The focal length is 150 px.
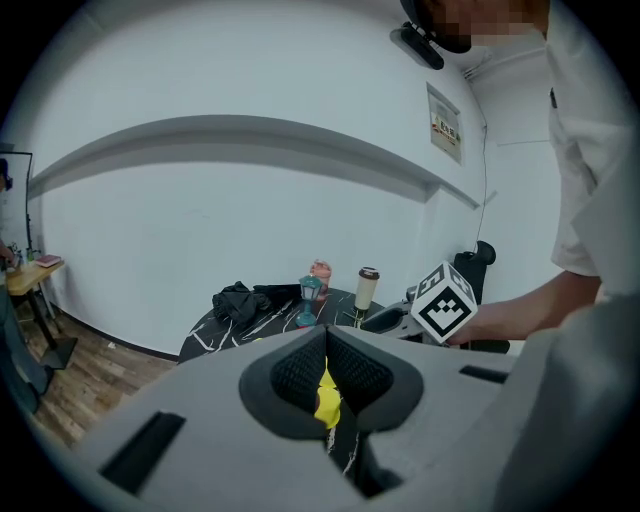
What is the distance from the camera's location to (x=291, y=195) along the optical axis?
0.712 meters

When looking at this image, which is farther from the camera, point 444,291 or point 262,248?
point 262,248

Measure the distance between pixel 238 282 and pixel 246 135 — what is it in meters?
0.686

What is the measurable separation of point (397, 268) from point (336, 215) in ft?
1.983

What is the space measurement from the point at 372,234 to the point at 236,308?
80.1 cm

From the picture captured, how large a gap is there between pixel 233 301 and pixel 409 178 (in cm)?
119.1

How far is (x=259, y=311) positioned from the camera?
0.535 m

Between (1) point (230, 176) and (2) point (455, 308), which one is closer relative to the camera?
(2) point (455, 308)

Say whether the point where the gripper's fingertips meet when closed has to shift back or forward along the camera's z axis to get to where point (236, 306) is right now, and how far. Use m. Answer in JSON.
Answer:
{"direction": "forward", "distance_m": 0.331}

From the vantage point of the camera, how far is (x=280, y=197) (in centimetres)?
70.0

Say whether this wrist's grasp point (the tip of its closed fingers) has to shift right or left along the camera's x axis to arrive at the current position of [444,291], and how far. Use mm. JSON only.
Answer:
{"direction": "right", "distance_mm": 141}

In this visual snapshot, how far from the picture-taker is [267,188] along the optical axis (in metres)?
0.672

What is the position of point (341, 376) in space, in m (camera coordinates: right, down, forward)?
(0.013, 0.082, 0.083)

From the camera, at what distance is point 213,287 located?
2.316 feet

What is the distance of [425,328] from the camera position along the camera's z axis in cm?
16.3

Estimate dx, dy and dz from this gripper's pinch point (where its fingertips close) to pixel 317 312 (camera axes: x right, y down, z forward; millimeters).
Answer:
(-26, 192, 484)

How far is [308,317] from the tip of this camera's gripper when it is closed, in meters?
0.442

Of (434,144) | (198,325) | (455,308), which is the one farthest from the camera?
(434,144)

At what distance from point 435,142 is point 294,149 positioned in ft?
3.092

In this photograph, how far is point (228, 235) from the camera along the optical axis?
0.672 meters

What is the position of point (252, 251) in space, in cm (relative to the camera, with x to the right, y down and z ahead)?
(-35.2, -0.7, 72.4)

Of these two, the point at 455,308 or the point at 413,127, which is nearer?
the point at 455,308

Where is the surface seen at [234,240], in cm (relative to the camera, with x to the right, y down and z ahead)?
(-43.4, -6.2, 68.6)

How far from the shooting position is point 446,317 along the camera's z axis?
0.486ft

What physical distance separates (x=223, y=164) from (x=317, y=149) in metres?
0.472

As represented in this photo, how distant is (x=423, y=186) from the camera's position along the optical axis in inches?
36.43

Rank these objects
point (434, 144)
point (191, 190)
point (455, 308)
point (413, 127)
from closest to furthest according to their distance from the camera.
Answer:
point (455, 308) < point (191, 190) < point (413, 127) < point (434, 144)
